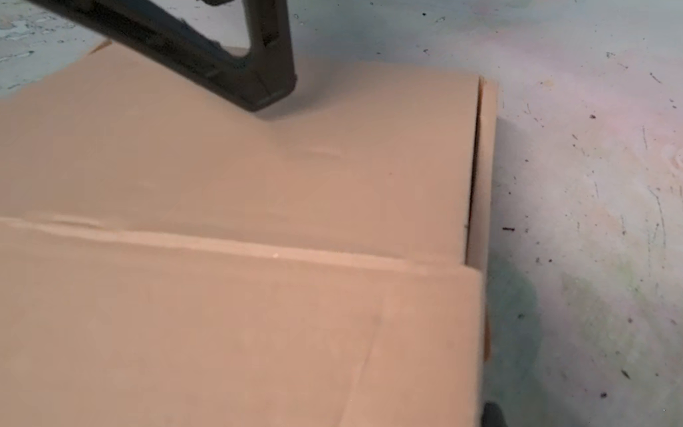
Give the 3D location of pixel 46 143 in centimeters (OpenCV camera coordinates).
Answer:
(-7.4, -1.9, 14.3)

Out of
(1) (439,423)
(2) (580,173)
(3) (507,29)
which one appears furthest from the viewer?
(3) (507,29)

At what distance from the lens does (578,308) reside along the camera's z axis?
0.496 feet

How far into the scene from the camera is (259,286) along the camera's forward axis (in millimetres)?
96

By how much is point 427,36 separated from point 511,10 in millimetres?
71

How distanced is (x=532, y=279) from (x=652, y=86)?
154 millimetres

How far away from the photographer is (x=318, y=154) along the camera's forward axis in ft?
0.42

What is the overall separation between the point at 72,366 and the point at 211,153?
5.7cm

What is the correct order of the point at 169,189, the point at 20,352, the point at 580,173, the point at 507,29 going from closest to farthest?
the point at 20,352
the point at 169,189
the point at 580,173
the point at 507,29

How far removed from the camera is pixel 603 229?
0.17 m

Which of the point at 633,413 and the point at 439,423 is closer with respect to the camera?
the point at 439,423

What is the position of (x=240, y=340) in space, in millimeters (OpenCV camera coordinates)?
(-16, 21, 90)

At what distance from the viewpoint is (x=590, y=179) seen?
7.33 inches

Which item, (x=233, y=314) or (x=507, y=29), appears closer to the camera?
(x=233, y=314)

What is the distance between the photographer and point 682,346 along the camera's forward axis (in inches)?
5.39

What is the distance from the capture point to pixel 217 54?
0.12 metres

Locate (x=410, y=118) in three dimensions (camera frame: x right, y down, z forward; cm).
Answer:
(2.3, -2.9, 14.3)

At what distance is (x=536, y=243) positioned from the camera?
16.9 cm

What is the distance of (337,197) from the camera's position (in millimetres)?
114

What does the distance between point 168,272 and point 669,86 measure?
26.4cm

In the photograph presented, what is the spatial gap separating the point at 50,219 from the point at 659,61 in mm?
296

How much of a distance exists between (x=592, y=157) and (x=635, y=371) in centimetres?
9.7
